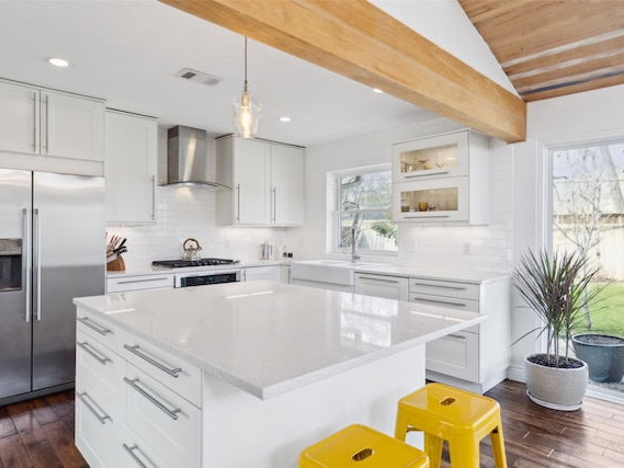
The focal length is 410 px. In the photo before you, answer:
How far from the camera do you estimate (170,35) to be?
7.86 ft

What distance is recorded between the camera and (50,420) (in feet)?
9.26

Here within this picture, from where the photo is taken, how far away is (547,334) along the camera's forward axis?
340cm

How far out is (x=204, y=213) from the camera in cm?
496

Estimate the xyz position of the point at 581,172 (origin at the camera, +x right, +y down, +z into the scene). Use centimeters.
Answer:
(223, -51, 341)

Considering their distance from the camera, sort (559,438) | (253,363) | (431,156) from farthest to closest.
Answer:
1. (431,156)
2. (559,438)
3. (253,363)

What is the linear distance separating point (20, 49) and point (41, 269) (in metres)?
1.54

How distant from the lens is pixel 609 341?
3273 millimetres

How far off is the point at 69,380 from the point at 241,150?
9.39ft

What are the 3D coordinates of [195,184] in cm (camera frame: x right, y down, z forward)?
(-126, -53, 445)

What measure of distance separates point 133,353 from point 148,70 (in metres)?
2.08

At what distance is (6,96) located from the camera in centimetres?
301

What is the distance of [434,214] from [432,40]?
5.47ft

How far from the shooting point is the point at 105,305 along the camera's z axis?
2084 millimetres

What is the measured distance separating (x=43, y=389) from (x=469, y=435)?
3175 millimetres

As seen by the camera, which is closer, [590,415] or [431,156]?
[590,415]

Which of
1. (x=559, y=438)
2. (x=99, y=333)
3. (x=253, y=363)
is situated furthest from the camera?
(x=559, y=438)

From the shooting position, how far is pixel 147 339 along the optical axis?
1.50 meters

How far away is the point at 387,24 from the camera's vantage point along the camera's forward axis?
6.99 ft

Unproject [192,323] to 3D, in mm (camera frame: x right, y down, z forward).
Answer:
(-487, 366, 1679)

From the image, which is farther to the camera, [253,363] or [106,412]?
[106,412]

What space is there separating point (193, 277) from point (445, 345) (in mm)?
2415

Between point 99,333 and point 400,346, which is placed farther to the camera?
point 99,333
